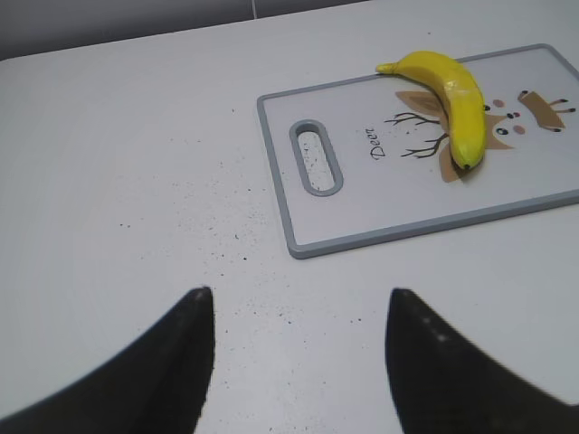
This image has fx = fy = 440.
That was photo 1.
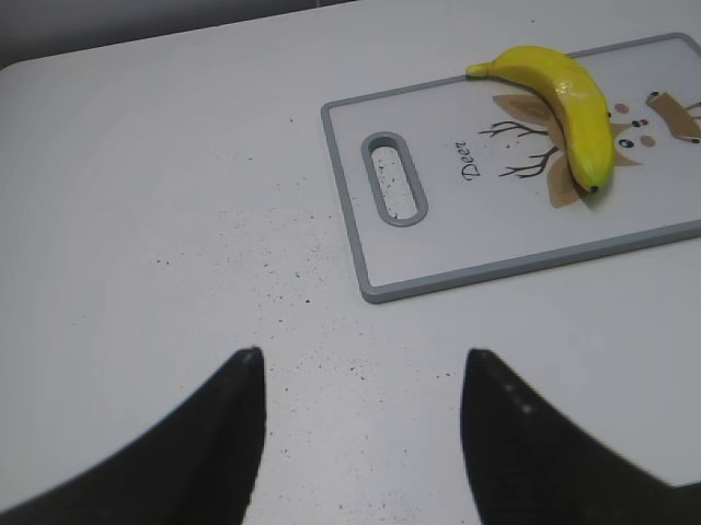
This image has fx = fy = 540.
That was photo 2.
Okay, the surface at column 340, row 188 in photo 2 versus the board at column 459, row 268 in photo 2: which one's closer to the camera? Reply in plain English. Looks like the board at column 459, row 268 in photo 2.
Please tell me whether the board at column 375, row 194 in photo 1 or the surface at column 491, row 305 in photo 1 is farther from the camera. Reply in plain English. The board at column 375, row 194 in photo 1, by depth.
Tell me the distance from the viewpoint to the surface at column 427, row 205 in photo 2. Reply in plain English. Looks like 0.421 m.
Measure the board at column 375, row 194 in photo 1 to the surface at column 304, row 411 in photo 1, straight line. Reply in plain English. approx 0.198 m
